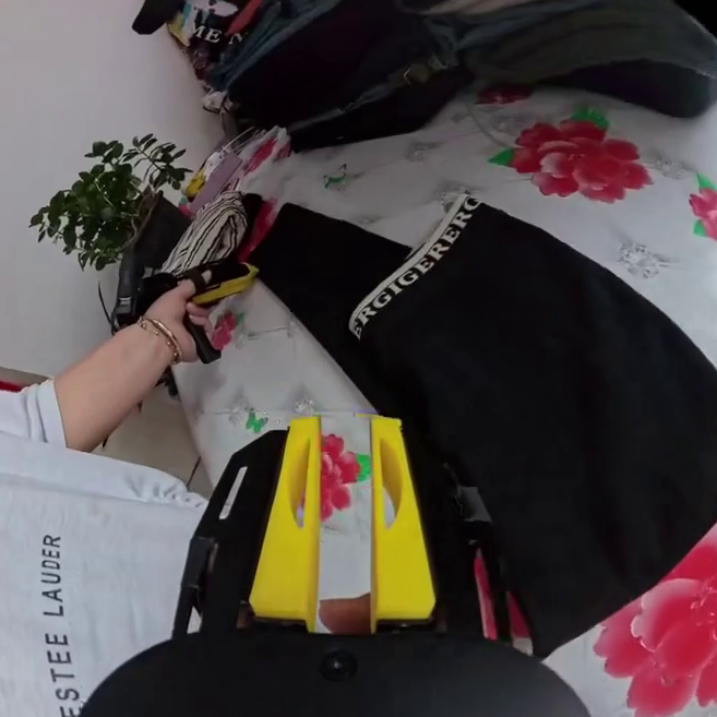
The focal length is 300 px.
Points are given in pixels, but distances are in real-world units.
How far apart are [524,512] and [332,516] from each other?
14.8 centimetres

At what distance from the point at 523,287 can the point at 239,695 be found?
23.2cm

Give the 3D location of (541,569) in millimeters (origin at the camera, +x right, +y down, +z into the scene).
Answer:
(106, 108, 126)

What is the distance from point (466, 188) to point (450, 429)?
21.5 centimetres

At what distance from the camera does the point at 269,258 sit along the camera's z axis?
416mm

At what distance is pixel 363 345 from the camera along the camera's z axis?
0.243m

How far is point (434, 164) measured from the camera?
0.947ft

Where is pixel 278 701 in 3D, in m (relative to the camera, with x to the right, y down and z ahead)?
(-0.011, 0.052, 0.026)

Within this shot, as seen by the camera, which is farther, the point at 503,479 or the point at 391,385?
the point at 391,385

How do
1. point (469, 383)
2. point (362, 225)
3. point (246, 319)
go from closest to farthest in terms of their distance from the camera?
point (469, 383) → point (362, 225) → point (246, 319)

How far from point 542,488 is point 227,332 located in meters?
0.426

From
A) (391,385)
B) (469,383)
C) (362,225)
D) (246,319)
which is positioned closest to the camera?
(469,383)

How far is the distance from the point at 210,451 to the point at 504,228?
1.344 ft

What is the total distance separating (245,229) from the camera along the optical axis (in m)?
0.483

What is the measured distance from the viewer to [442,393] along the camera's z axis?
19.3cm

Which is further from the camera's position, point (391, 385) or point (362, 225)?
point (362, 225)

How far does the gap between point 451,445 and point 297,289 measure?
0.811ft

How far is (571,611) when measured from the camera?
10.6 centimetres

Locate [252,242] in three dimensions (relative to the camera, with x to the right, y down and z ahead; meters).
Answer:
(-0.165, -0.193, 0.468)

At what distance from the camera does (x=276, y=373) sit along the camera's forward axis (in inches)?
12.80

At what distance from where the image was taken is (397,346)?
22.0cm

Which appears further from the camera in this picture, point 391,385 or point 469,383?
point 391,385

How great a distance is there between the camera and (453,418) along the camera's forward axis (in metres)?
0.185
